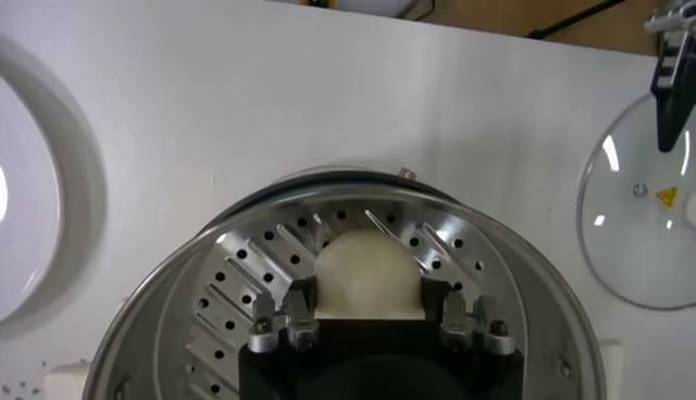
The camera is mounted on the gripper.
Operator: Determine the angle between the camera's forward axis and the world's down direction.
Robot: 10 degrees
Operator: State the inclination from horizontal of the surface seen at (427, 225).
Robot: 7 degrees
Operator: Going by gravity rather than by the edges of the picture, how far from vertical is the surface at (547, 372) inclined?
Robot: 6 degrees
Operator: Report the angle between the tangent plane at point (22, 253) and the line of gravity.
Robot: 74 degrees
